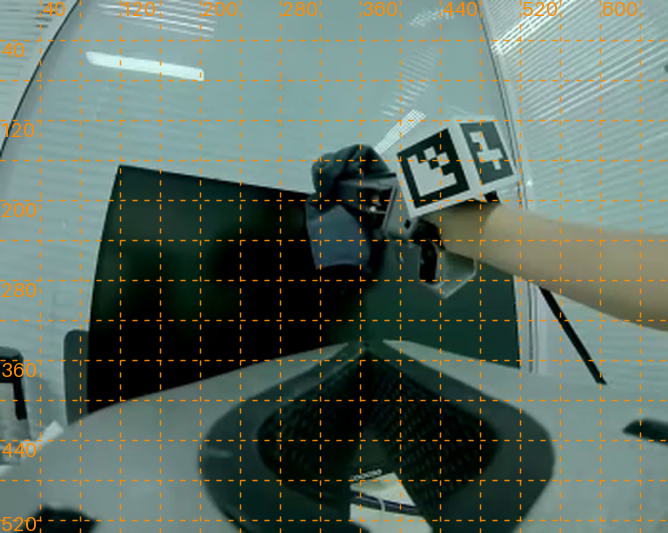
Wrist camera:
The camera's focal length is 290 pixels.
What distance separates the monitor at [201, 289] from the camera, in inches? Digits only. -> 12
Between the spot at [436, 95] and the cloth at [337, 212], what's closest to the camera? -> cloth at [337, 212]
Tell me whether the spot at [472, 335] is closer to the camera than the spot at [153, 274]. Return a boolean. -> False
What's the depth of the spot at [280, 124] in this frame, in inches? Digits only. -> 21
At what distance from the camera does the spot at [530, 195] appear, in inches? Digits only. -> 30
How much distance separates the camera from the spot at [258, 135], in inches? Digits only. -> 21
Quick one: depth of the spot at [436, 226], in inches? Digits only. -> 10
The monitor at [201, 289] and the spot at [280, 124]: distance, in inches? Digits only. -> 16
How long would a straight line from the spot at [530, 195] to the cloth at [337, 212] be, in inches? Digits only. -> 29
